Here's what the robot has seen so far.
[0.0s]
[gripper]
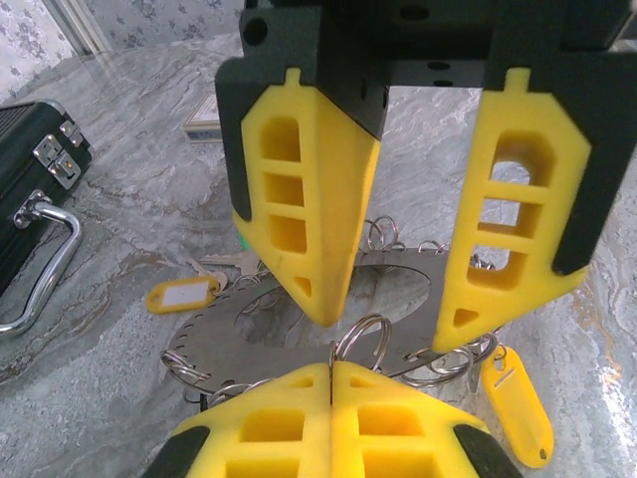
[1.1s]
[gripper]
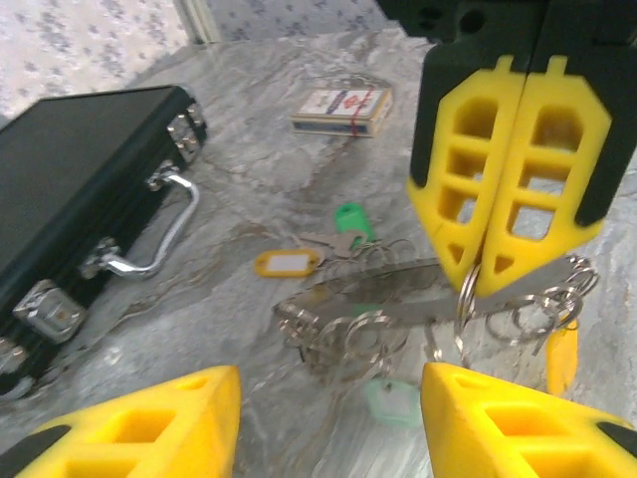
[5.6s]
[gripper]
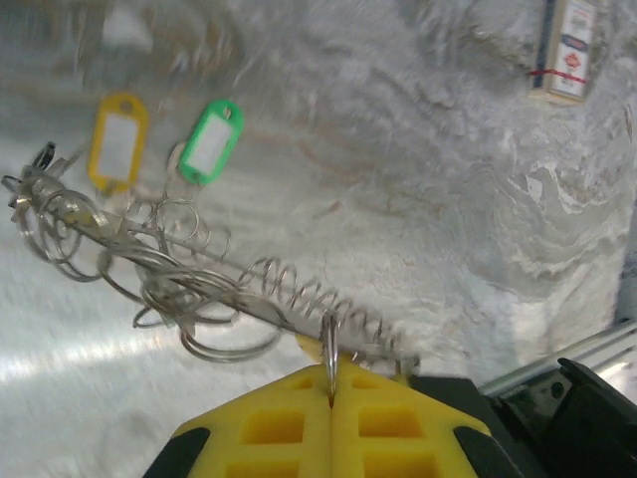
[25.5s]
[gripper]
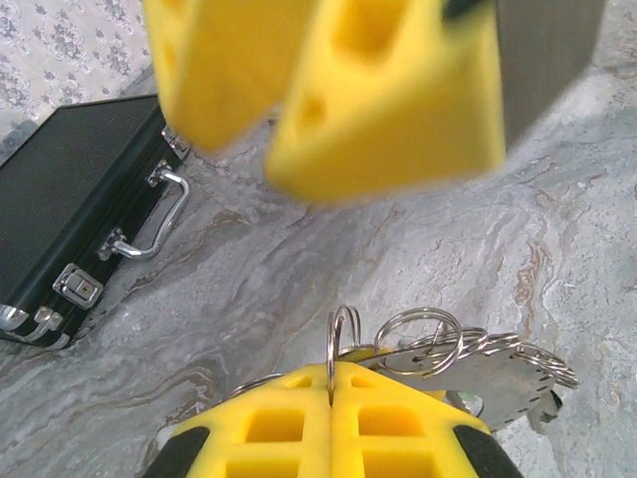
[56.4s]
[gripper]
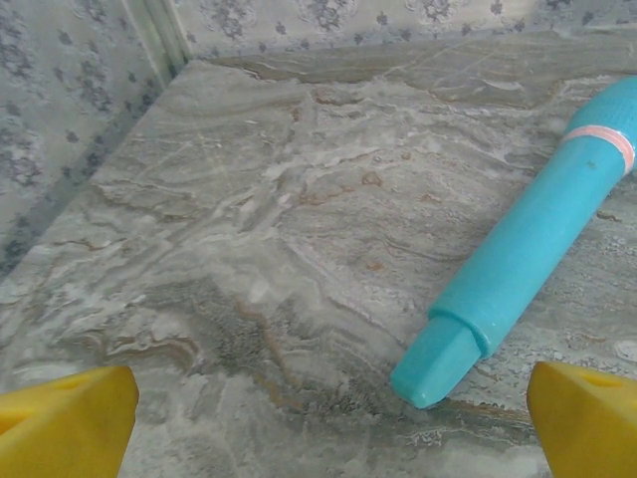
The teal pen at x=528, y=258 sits 17.0 centimeters from the camera.
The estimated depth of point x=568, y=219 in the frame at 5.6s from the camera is 42.4 centimeters.
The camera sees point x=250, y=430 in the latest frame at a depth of 16.9 centimeters.
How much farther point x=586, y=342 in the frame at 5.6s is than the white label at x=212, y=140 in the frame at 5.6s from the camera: 29.8 centimeters.
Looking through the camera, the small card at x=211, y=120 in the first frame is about 34.4 centimeters away.
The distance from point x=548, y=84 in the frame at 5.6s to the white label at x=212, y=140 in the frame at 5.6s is 29.0 centimeters.
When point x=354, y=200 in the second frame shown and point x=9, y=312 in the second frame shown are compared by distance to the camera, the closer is point x=9, y=312 in the second frame shown.
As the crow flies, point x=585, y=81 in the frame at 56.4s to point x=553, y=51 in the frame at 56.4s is 5.6 centimeters.
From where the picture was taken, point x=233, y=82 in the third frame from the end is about 21.4 centimeters away.
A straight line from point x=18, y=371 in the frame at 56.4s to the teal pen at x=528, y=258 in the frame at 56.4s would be 26.4 centimeters long.
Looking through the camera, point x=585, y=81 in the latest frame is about 30.9 centimeters away.
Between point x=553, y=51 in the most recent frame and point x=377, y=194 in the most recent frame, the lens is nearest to point x=377, y=194 in the most recent frame.
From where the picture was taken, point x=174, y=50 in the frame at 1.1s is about 69.8 centimeters away.
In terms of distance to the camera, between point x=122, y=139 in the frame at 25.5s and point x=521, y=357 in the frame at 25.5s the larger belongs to point x=122, y=139 in the frame at 25.5s.
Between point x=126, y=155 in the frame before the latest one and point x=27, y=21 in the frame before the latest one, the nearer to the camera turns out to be point x=126, y=155 in the frame before the latest one.
